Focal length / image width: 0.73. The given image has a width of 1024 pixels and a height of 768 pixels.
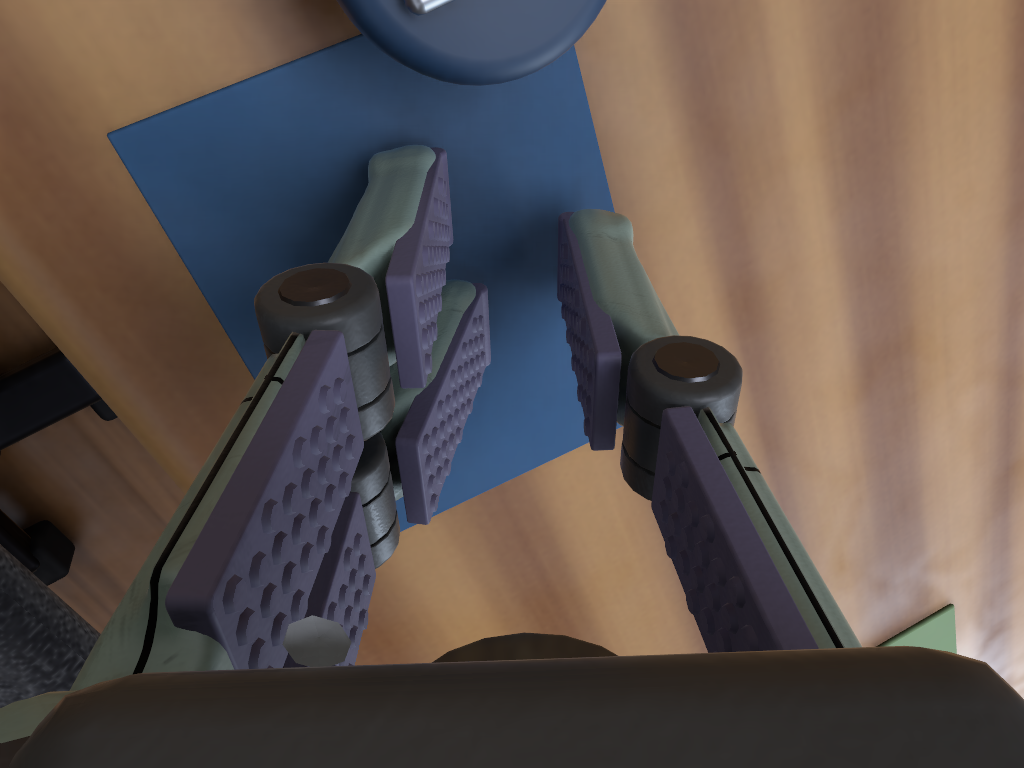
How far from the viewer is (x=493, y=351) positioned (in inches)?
6.32

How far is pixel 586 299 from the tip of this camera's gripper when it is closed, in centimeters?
2.1

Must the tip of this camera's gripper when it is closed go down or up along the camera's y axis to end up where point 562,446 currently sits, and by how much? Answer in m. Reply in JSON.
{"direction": "down", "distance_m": 0.029}

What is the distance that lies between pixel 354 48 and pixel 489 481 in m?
0.096

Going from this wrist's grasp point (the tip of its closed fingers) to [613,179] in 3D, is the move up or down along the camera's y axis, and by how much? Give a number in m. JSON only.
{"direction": "up", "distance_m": 0.027}

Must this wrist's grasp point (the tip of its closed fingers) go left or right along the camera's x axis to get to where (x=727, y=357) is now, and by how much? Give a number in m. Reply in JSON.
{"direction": "right", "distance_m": 0.030}

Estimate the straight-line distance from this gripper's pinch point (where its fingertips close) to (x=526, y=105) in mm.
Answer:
38

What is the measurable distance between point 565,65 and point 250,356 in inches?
3.17

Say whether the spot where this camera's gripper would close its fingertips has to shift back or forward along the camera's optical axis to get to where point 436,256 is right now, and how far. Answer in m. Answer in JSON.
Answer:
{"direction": "back", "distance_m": 0.018}

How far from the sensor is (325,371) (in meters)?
0.080

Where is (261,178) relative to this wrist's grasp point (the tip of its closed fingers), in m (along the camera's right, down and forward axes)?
(-0.043, -0.021, -0.002)

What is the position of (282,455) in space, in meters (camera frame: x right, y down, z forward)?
(-0.021, 0.007, 0.069)

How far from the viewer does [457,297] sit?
139mm

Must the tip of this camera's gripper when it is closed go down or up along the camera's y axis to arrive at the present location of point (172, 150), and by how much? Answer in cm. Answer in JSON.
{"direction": "up", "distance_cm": 2.4}

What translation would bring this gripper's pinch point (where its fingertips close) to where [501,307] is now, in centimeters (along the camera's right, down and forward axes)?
(-0.1, -0.2, 2.4)

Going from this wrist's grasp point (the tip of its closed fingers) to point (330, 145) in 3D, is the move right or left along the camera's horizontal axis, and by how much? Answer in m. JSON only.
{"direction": "left", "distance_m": 0.031}

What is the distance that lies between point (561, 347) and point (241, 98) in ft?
0.261

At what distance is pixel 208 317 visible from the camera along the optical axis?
0.457ft

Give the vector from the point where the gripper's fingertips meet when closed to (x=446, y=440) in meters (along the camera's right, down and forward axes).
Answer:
(-0.010, 0.024, -0.007)

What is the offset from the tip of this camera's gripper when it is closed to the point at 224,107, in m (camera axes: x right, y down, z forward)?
(-0.046, -0.031, -0.008)
